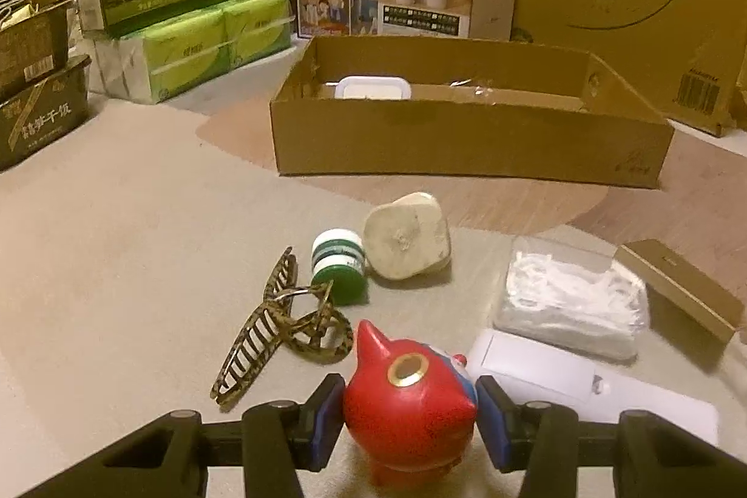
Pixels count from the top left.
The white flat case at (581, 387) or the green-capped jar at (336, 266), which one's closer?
The white flat case, I think.

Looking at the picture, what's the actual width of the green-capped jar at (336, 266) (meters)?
0.030 m

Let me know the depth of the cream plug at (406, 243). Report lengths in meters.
The cream plug at (406, 243) sits about 0.257 m away.

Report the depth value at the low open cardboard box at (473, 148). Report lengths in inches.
Around 13.4 in.

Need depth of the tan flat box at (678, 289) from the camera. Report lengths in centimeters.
Around 22.3 cm.

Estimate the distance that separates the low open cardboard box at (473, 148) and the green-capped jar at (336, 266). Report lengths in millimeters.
roughly 163 mm

